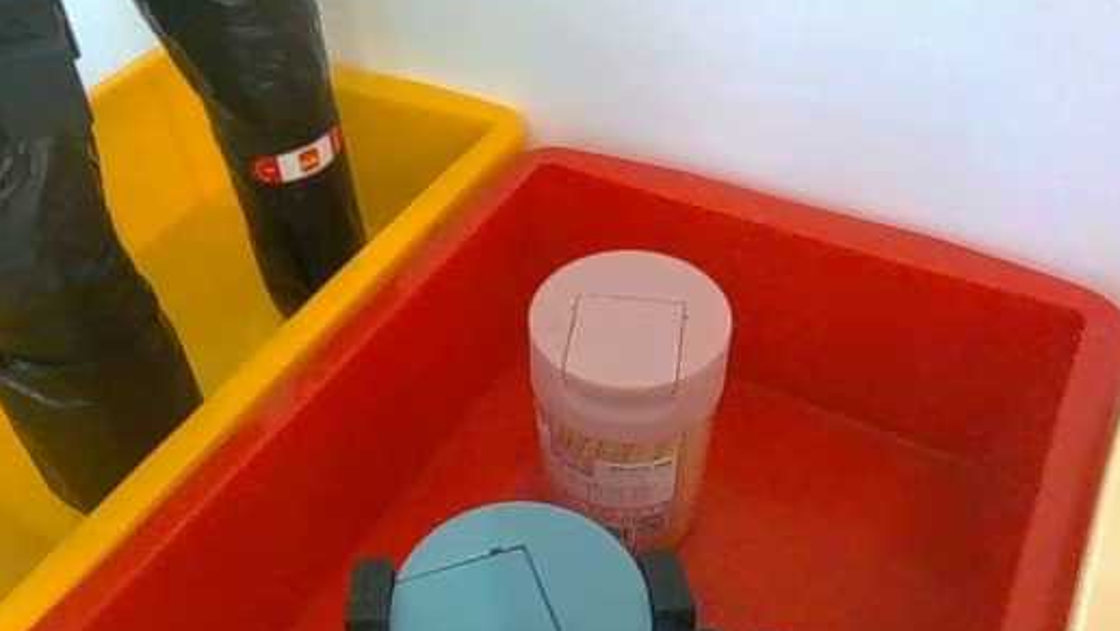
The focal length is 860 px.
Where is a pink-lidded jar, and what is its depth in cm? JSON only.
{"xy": [629, 387], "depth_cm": 19.5}
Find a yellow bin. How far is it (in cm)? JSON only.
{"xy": [417, 129], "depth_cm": 32.6}
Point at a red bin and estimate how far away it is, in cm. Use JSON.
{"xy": [915, 443], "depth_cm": 26.8}
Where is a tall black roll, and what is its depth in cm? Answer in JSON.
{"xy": [230, 31], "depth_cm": 24.3}
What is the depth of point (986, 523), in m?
0.229
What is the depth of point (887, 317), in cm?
24.9
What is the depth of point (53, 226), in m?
0.196
